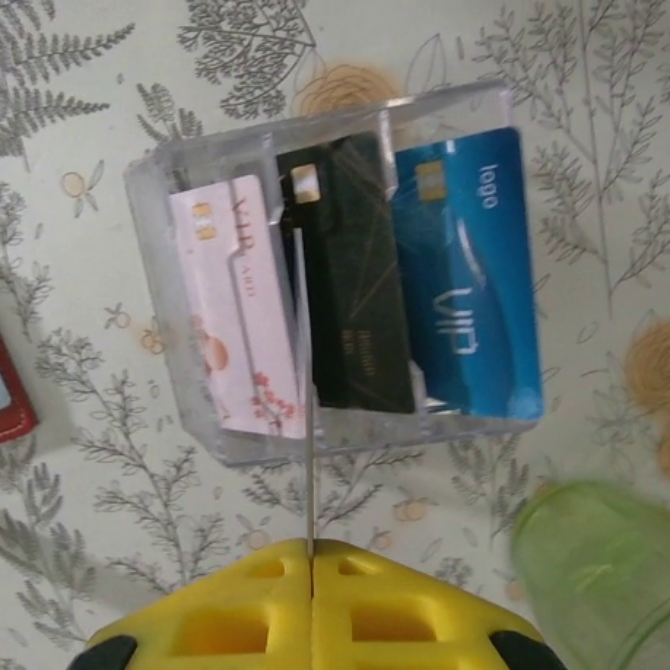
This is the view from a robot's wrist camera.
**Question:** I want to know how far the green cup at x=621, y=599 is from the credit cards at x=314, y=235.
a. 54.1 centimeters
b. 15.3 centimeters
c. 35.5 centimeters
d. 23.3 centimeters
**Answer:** b

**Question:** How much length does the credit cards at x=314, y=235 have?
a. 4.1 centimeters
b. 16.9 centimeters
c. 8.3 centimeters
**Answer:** c

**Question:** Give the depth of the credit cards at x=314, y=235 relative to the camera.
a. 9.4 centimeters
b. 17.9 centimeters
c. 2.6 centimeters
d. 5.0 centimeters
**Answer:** b

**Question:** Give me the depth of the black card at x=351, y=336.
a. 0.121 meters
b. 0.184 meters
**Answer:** b

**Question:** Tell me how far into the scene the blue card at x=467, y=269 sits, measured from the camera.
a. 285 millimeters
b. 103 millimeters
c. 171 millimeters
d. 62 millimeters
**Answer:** c

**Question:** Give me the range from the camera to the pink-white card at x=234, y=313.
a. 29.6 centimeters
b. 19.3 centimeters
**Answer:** b

